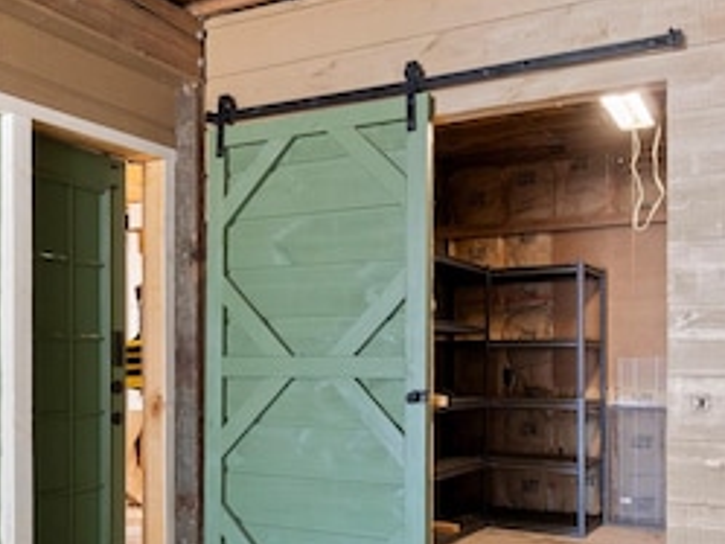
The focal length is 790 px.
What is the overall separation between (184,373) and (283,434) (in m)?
0.58

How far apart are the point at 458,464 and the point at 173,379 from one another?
7.60ft

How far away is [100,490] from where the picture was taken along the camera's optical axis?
3389 millimetres

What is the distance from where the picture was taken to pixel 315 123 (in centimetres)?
348

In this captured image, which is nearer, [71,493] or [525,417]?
[71,493]

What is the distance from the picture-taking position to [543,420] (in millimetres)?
6002

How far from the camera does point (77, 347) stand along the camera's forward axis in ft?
11.1

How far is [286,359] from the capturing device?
3.39 meters

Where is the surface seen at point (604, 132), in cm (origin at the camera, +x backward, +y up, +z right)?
(-597, 95, 174)

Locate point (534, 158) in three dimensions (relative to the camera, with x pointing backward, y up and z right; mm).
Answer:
(-6404, 828, 1329)

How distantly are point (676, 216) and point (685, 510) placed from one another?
3.32ft

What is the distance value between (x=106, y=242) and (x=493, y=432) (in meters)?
3.65

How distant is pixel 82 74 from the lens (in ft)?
10.9

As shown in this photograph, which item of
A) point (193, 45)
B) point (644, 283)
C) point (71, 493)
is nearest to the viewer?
point (71, 493)

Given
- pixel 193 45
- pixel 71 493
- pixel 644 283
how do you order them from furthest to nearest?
pixel 644 283
pixel 193 45
pixel 71 493

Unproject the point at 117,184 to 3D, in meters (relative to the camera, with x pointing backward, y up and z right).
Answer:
(-3.65, 0.36, -1.09)

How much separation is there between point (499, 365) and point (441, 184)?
1.60m

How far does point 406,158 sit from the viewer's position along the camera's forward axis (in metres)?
3.26

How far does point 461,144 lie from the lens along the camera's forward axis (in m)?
6.31

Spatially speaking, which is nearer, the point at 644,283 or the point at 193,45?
the point at 193,45

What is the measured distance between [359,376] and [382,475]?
416 mm

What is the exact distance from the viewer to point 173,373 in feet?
11.9
